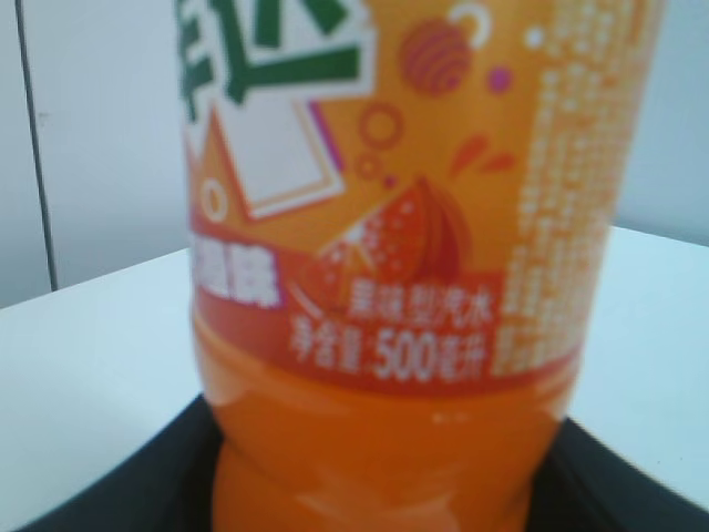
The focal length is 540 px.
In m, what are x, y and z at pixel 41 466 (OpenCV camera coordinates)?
(-0.127, 0.086, 0.219)

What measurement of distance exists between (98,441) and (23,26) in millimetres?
268

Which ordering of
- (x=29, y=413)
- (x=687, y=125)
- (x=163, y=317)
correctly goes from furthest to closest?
(x=687, y=125) → (x=163, y=317) → (x=29, y=413)

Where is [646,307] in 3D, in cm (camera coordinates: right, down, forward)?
(20.4, 4.0, 38.7)

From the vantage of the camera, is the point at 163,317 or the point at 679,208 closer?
the point at 163,317

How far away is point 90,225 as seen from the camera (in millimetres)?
434

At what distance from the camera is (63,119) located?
0.39 metres

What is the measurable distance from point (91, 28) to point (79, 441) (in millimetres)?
282

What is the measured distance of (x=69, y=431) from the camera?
0.24m

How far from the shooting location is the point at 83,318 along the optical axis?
0.32 metres

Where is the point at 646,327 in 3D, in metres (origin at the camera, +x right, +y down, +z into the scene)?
(0.188, 0.050, 0.358)

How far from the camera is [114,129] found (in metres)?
0.42

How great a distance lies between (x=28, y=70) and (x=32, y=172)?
0.224 feet

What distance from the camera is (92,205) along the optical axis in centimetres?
42.8

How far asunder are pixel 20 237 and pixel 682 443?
0.42 m

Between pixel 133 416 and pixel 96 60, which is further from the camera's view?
pixel 96 60

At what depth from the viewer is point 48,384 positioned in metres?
0.26

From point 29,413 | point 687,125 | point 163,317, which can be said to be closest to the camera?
point 29,413

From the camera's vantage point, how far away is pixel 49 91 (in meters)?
0.37

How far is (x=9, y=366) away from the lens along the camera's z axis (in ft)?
0.89

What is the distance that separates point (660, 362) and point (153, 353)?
288 millimetres

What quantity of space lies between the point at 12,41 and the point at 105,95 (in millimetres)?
71
